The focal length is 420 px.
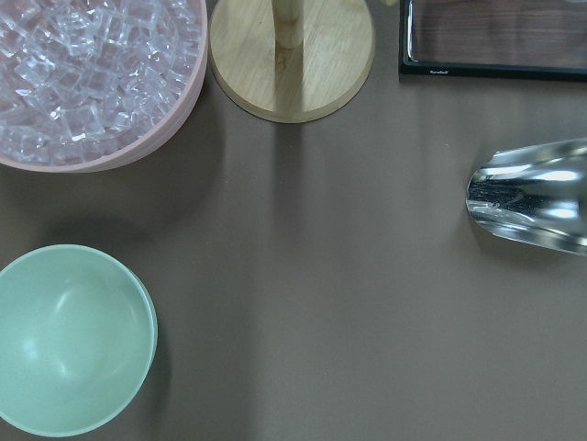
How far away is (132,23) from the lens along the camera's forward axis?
33.2 centimetres

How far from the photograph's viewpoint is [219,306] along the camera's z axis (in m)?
0.364

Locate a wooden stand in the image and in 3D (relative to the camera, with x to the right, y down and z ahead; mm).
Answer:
[292,56], at (-2, -144, 376)

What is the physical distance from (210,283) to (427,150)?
224 millimetres

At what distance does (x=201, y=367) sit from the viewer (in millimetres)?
360

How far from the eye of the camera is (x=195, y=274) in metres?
0.367

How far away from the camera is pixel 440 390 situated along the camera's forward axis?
0.356m

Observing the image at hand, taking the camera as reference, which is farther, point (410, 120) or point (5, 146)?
point (410, 120)

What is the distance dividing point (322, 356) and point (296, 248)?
94 mm

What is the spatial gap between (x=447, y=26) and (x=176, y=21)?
0.778ft

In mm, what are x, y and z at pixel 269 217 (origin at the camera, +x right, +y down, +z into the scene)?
(-22, -2, 372)

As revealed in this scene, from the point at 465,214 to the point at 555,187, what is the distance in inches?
2.80

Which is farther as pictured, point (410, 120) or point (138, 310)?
point (410, 120)

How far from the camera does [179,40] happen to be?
0.322m

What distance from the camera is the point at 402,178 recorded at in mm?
375

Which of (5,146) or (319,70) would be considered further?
(319,70)

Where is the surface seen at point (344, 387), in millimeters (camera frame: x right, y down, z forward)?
(42, 141, 357)

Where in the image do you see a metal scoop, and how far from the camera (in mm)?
(532, 197), 348 mm

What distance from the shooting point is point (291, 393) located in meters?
0.356
